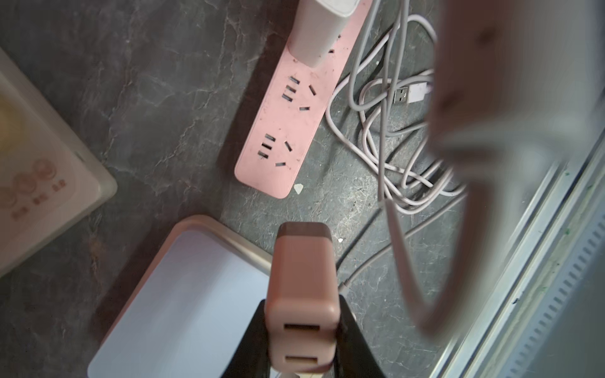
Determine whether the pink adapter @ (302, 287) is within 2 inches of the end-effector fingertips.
Yes
